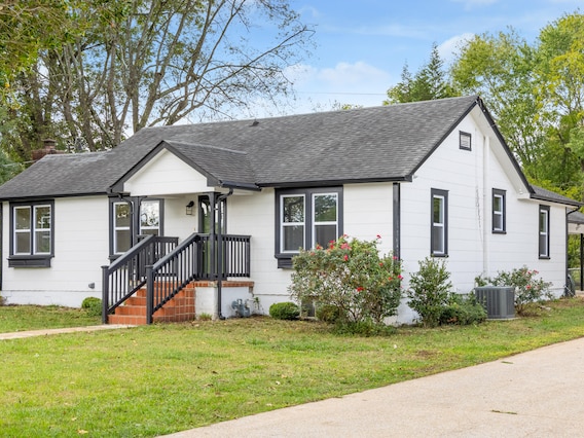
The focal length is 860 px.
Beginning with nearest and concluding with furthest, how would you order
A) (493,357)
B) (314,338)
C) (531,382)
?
(531,382)
(493,357)
(314,338)

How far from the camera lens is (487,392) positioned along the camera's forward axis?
1008cm

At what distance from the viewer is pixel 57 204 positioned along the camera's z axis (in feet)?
78.2

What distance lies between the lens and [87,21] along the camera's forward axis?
47.1 feet

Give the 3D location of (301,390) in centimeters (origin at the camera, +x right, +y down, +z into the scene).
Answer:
(11, 199, 1005)

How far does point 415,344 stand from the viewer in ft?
48.8

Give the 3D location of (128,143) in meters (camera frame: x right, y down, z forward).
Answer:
(-5.00, -2.30, 26.26)

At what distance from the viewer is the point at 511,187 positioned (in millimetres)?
24246

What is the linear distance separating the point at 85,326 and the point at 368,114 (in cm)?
919

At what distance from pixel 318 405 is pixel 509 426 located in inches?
80.5

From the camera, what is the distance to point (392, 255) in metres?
17.8

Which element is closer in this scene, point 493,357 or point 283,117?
point 493,357

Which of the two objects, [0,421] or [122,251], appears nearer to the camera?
[0,421]

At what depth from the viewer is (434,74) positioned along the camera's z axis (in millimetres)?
52056

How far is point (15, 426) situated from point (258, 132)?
16.4m

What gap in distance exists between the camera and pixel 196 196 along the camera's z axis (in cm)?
2135

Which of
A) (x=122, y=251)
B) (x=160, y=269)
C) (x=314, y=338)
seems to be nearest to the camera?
(x=314, y=338)

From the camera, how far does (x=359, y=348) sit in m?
14.4

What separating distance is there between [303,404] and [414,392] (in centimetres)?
150

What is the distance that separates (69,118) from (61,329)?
20480 millimetres

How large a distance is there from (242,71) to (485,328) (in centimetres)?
2143

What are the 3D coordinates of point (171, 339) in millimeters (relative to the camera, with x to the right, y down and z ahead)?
(-2132, 2132, 15217)

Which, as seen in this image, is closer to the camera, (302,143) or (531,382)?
(531,382)
